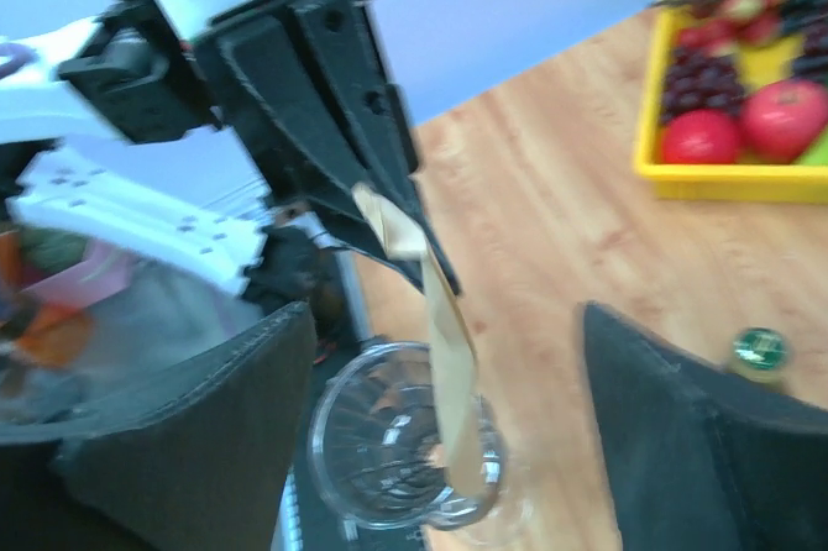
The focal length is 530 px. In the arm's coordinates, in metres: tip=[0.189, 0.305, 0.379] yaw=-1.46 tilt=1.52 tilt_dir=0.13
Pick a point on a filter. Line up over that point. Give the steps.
Filter: pixel (449, 367)
Spot straight below the gripper: (580, 529)
Gap right in the picture ≈ 0.004 m
Gap up in the picture ≈ -0.012 m (measured in the arm's xy plane; from this camera angle, the point appears above the landing spot)
Picture right, in the arm's axes = (cos(yaw), sin(yaw)) = (cos(-1.46), sin(-1.46)) = (0.111, -0.994)
Picture up, in the arm's axes = (-sin(yaw), cos(yaw)) = (0.994, 0.111)
Move = gap right × picture right + gap up × picture up = 0.004 × (0.111, -0.994) + (-0.012) × (0.994, 0.111) = (-0.011, -0.005) m
New position = tip + move = (0.189, 0.305) + (-0.011, -0.005) = (0.178, 0.300) m
Length of the move = √((-0.011)² + (-0.005)²) = 0.012 m
Lined up already (within 0.02 m)? 0.012 < 0.02, so yes
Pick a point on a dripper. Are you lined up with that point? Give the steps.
Dripper: pixel (399, 454)
Spot straight below the gripper: (580, 529)
Gap right in the picture ≈ -0.091 m
Gap up in the picture ≈ 0.023 m
Picture right, in the arm's axes = (cos(yaw), sin(yaw)) = (cos(-1.46), sin(-1.46)) = (0.111, -0.994)
Picture up, in the arm's axes = (-sin(yaw), cos(yaw)) = (0.994, 0.111)
Move = gap right × picture right + gap up × picture up = -0.091 × (0.111, -0.994) + 0.023 × (0.994, 0.111) = (0.013, 0.093) m
New position = tip + move = (0.189, 0.305) + (0.013, 0.093) = (0.202, 0.398) m
Length of the move = √(0.013² + 0.093²) = 0.094 m
Lined up (within 0.02 m)? 0.094 ≥ 0.02, so no
